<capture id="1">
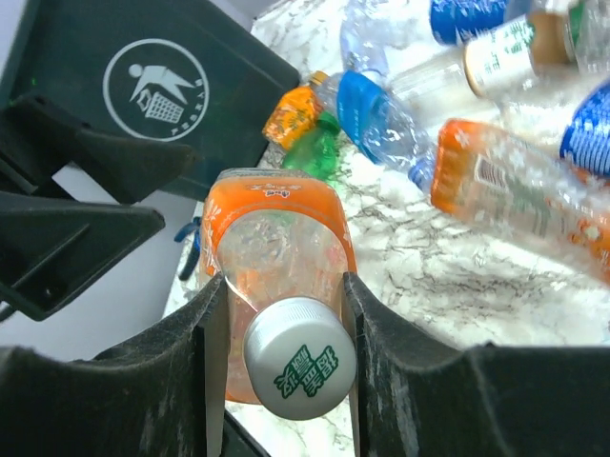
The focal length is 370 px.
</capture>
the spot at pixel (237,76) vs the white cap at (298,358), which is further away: the spot at pixel (237,76)
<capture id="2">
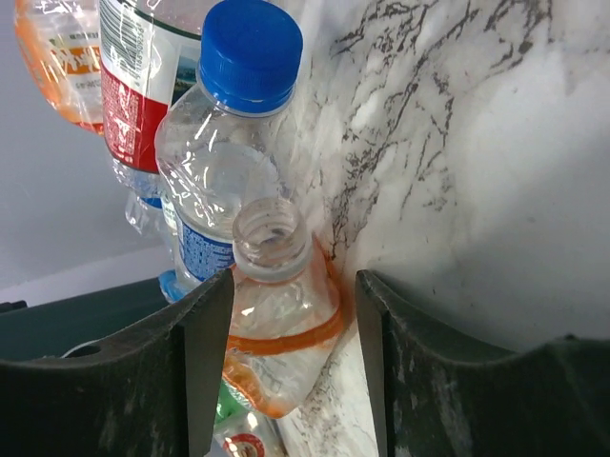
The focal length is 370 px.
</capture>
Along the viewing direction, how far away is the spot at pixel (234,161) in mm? 140 millimetres
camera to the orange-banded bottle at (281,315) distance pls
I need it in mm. 147 millimetres
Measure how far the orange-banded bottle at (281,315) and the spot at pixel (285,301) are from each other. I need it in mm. 6 millimetres
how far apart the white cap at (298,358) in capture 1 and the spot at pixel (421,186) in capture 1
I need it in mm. 286 millimetres
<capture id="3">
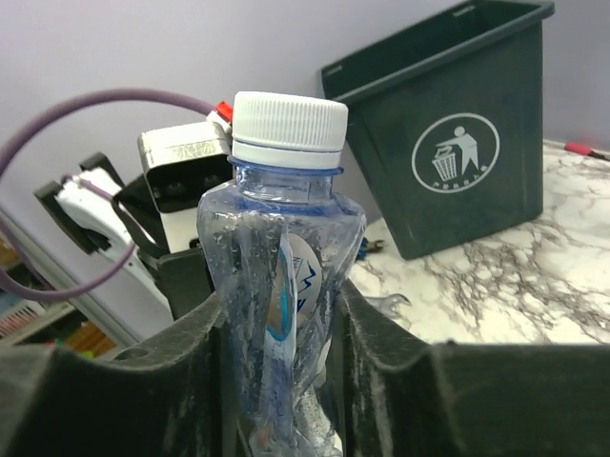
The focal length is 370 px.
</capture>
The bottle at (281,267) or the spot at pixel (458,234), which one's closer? the bottle at (281,267)
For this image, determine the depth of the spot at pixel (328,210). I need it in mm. 103 millimetres
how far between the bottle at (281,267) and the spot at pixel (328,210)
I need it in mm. 20 millimetres
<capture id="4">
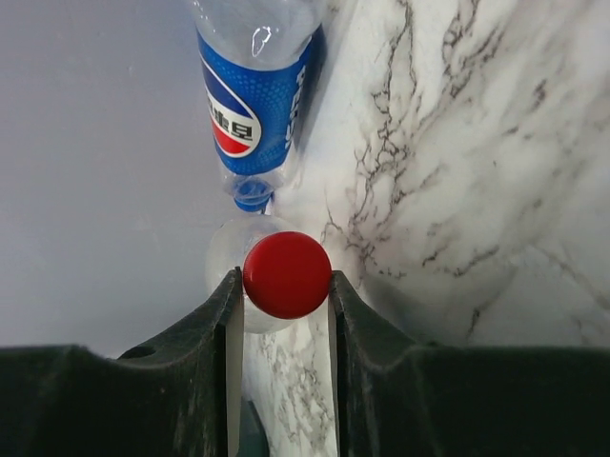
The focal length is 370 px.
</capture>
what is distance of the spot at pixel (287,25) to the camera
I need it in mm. 147 millimetres
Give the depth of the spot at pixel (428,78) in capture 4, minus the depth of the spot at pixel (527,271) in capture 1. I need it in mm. -189 millimetres
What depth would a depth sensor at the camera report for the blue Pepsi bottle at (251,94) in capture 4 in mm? 156 millimetres
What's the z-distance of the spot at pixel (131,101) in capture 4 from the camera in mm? 234 millimetres
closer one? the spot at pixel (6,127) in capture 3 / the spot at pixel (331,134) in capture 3 the spot at pixel (331,134) in capture 3
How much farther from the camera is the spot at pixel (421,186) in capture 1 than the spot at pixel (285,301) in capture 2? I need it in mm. 204 millimetres
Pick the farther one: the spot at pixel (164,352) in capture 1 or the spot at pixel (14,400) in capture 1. the spot at pixel (164,352) in capture 1
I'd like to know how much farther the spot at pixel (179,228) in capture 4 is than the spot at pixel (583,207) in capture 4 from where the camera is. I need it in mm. 333 millimetres
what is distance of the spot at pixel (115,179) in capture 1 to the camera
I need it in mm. 280 millimetres
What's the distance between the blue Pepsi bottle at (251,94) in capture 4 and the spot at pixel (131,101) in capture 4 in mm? 120 millimetres
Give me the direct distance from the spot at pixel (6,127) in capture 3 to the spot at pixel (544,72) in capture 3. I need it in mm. 1009 millimetres
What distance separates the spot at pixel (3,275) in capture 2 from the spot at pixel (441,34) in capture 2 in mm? 995 millimetres
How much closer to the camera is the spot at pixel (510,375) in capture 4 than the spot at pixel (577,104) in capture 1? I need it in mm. 252 millimetres
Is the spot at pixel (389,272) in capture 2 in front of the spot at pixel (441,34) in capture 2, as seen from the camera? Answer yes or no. no
